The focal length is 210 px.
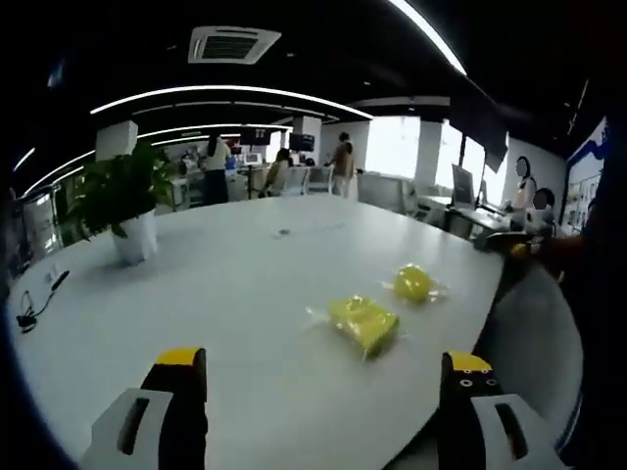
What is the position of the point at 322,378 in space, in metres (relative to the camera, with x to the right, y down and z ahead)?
(-0.001, 0.161, 0.230)

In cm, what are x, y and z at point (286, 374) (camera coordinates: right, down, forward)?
(-4.8, 15.6, 23.0)

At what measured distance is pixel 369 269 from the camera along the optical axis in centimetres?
50.0

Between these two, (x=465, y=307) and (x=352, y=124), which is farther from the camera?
(x=352, y=124)

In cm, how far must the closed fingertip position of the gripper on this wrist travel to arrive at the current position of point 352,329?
15.3

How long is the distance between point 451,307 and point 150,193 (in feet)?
2.557

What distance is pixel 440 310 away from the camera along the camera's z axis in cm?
36.6

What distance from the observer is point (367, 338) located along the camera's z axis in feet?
0.825

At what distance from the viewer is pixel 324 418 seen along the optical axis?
0.177 metres

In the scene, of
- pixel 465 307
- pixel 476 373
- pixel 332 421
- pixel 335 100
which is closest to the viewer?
pixel 476 373

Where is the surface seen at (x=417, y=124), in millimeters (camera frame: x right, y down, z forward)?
(2175, -2953, 3775)

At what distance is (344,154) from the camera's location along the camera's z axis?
327.6cm

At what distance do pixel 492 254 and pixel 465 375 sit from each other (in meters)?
0.951

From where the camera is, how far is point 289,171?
95.02 inches

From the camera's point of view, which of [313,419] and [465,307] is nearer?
[313,419]

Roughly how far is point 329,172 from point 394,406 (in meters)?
3.311

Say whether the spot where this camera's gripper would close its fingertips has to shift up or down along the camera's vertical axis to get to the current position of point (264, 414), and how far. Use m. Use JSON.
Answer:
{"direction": "down", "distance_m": 0.131}

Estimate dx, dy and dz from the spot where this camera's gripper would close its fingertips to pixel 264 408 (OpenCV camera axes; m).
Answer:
(-0.065, 0.127, 0.055)

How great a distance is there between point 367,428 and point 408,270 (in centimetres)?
32.0

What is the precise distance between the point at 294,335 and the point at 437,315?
27.5cm

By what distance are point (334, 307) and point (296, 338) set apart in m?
0.074

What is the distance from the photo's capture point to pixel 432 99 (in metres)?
2.621

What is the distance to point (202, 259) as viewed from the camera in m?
0.461

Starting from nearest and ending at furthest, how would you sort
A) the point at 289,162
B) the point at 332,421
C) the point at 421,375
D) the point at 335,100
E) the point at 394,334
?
the point at 332,421
the point at 421,375
the point at 394,334
the point at 289,162
the point at 335,100

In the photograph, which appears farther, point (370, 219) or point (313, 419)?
point (370, 219)

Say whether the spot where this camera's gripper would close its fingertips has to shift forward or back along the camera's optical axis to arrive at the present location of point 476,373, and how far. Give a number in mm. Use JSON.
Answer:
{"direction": "back", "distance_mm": 60}

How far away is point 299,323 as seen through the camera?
0.319 metres
